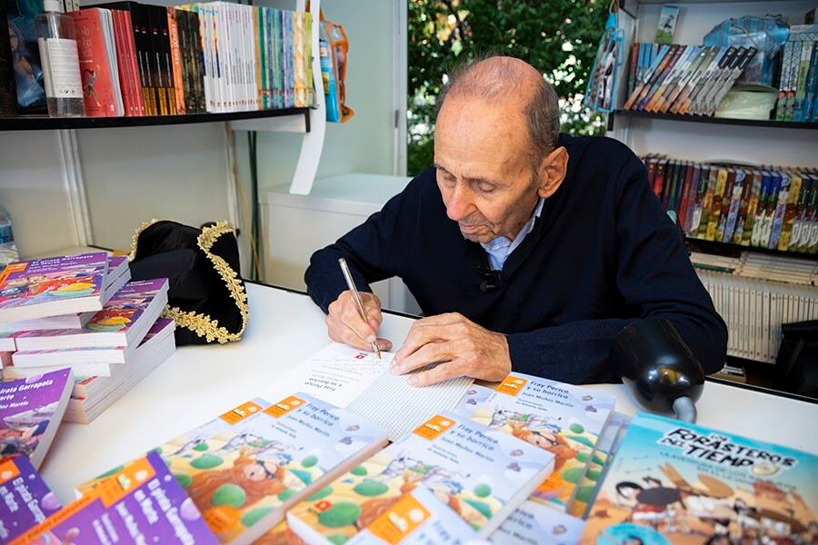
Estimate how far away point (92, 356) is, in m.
0.89
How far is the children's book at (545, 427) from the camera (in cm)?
76.3
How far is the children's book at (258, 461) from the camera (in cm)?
65.5
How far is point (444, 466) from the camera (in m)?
0.61
